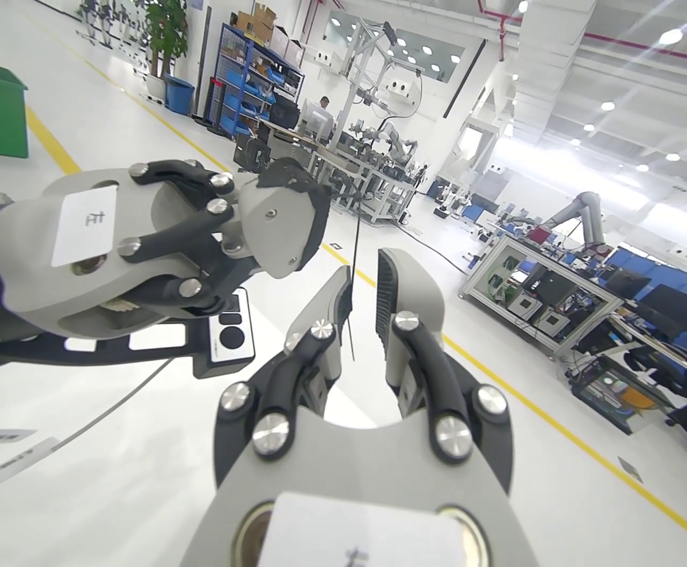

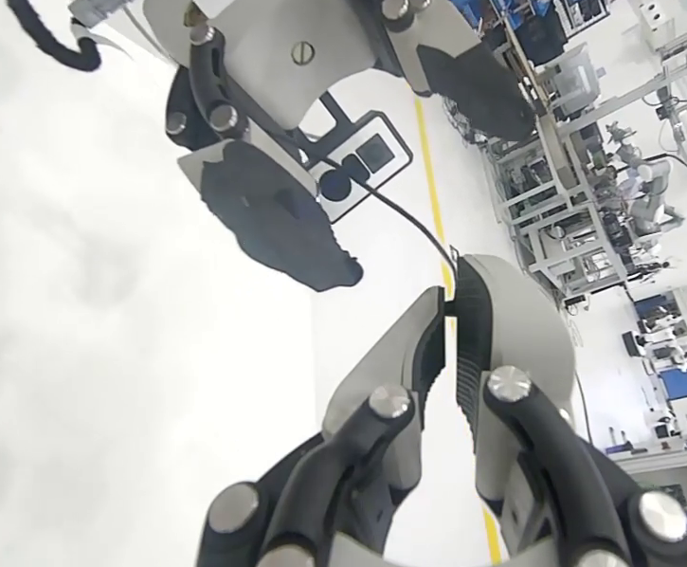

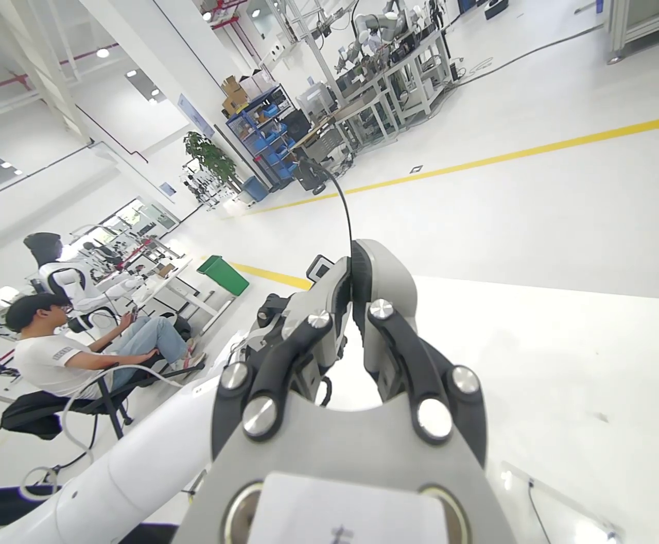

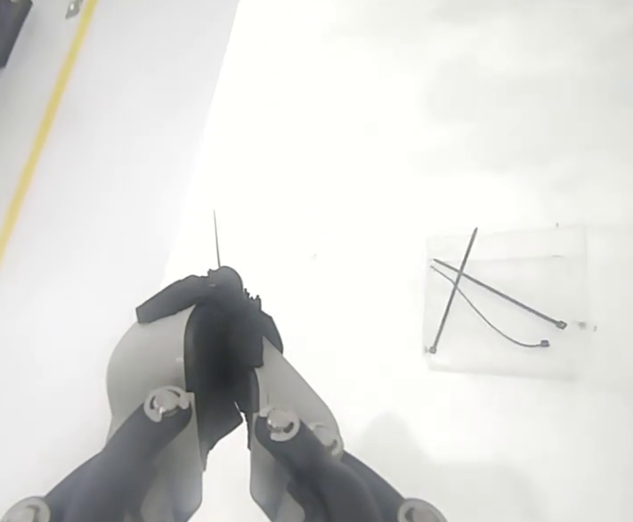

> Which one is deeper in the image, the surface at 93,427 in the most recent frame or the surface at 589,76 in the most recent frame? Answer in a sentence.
The surface at 93,427 in the most recent frame is more distant.
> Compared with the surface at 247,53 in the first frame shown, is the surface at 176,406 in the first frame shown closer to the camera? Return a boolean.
true
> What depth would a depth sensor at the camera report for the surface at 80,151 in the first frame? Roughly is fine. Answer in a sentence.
That's 7 feet.
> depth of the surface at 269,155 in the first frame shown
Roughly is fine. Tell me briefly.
Looks like 12 feet.
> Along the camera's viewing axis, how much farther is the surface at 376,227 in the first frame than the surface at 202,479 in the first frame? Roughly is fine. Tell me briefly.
Just about 12 feet.
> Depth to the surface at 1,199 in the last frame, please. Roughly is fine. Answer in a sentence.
I'd estimate 6 feet.
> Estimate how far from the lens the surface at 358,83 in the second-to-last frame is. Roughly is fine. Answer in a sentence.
The camera is 13 feet from the surface at 358,83 in the second-to-last frame.
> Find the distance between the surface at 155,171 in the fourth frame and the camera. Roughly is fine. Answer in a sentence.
It's 5 feet away.
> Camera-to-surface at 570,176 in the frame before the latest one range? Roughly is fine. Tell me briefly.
5 feet, roughly.
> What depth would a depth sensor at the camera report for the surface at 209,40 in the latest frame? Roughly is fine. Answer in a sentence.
The depth is 6 feet.
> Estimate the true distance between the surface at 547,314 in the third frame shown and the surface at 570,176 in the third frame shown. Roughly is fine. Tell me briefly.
5 feet or so.
